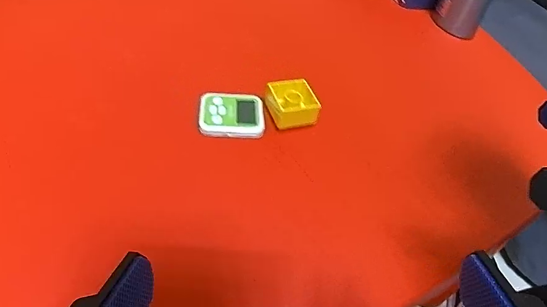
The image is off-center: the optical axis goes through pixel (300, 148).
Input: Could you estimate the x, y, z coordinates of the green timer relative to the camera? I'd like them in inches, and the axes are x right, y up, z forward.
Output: (-2.1, 1.0, 10.9)
